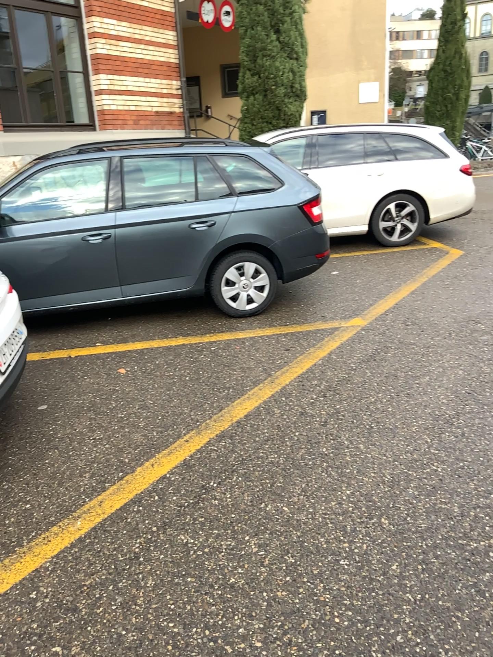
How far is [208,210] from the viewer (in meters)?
4.46

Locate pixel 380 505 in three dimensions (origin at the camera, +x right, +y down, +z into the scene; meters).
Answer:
(0.58, 0.79, 2.36)

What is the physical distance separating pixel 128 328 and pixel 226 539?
2.63 meters

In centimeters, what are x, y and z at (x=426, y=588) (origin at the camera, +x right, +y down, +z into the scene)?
(64, 94, 193)

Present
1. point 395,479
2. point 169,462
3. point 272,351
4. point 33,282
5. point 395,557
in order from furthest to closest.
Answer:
point 33,282
point 272,351
point 169,462
point 395,479
point 395,557

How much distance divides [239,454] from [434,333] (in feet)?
6.78

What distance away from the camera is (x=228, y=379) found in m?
3.59

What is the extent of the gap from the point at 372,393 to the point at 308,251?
1824mm

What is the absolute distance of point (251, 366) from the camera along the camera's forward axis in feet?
12.3

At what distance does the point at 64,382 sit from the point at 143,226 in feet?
4.64

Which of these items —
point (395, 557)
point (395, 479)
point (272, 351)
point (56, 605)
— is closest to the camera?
point (56, 605)

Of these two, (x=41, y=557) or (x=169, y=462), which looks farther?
(x=169, y=462)

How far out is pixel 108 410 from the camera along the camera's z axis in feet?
10.7

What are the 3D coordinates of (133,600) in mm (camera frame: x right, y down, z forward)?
(-395, 987, 1930)

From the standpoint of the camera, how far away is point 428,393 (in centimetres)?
331

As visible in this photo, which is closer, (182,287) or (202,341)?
(202,341)

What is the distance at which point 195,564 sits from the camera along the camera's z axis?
2076mm

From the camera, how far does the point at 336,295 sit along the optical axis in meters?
4.86

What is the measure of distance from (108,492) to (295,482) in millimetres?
865

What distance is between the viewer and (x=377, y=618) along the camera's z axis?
1.82 m

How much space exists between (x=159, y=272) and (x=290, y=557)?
2.83 m

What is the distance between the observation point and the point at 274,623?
5.98 feet

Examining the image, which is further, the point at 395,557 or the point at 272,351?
the point at 272,351
